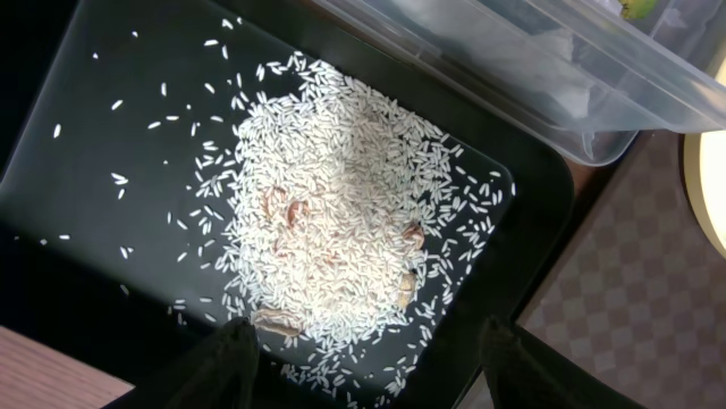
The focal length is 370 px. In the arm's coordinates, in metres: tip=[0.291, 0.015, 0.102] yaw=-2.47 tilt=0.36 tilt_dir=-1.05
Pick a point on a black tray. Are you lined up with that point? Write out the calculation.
Black tray: pixel (59, 200)
Spot straight below the gripper: (353, 248)
Offset right in the picture ≈ -0.158 m
Offset up in the picture ≈ 0.025 m
Picture right, in the arm's axes = (cos(yaw), sin(yaw)) = (cos(-2.47), sin(-2.47)) = (-0.783, -0.622)
Picture up, in the arm's axes = (-sin(yaw), cos(yaw)) = (0.622, -0.783)
Move = offset right · picture right + offset up · picture up = -0.158 · (-0.783, -0.622) + 0.025 · (0.622, -0.783) = (0.139, 0.079) m
Target = tip + move = (0.291, 0.015) + (0.139, 0.079) = (0.430, 0.094) m
Distance to move = √(0.139² + 0.079²) = 0.160 m
Lined up (within 0.02 m)? 0.160 ≥ 0.02, so no
